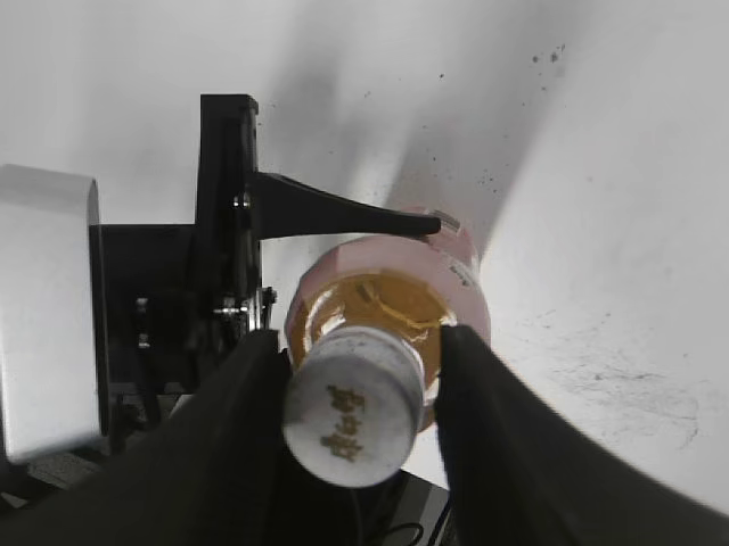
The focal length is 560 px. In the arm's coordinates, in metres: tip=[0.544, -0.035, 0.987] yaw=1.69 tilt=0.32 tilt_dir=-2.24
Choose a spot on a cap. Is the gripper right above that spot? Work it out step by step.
Cap: at (352, 416)
Going straight down, the gripper lands at: (361, 368)
Gap right in the image ≈ -0.001 m
Gap up in the image ≈ -0.007 m
Image right, in the arm's axes = (cos(yaw), sin(yaw)) = (cos(1.69), sin(1.69)) = (-0.119, 0.993)
Image up, in the arm's axes = (-sin(yaw), cos(yaw)) = (-0.993, -0.119)
Move = gap right * image right + gap up * image up = -0.001 * (-0.119, 0.993) + (-0.007) * (-0.993, -0.119) = (0.007, 0.000) m
Goal = tip + move = (0.544, -0.035) + (0.007, 0.000) = (0.551, -0.035) m
Distance to move = sqrt(0.007^2 + 0.000^2) = 0.007 m
Lined up (within 0.02 m)? 0.007 < 0.02, so yes
